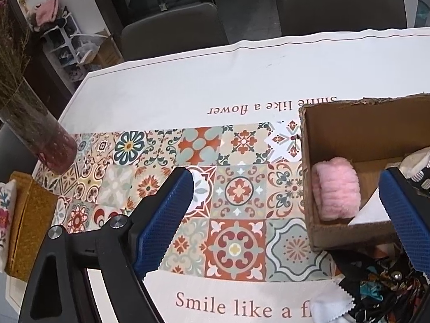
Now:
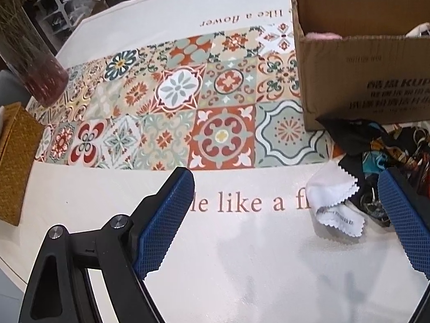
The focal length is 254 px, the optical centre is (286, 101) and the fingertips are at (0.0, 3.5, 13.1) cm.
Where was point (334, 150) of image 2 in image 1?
[337, 269]
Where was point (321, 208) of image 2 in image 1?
out of view
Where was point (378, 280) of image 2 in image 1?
out of view
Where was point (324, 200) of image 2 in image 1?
[324, 315]
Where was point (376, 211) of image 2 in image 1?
out of view
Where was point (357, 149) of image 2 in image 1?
[356, 276]
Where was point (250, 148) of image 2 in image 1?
[261, 263]
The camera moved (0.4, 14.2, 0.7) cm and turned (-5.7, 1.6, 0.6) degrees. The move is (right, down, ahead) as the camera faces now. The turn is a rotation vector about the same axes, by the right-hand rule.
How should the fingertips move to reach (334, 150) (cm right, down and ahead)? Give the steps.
Same point in image 1: (337, 269)
Lens distortion: too large to triangulate
Estimated depth ≈ 31.0 cm
Right of the camera ≈ 6.1 cm
Down from the camera ≈ 6.2 cm
From the fingertips = (right, down, depth) − fingertips = (6.1, 6.2, 31.0) − (0.0, 3.5, 13.1) = (6.1, 2.7, 17.9) cm
Is that point where the fingertips would close? no
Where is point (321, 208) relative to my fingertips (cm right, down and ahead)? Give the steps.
Same point in image 1: out of view, so can't triangulate
Estimated depth ≈ 24.2 cm
Right of the camera ≈ 3.6 cm
Down from the camera ≈ 11.0 cm
From the fingertips = (right, down, depth) − fingertips = (3.6, 11.0, 24.2) − (0.0, 3.5, 13.1) = (3.6, 7.5, 11.1) cm
Is that point where the fingertips would close? no
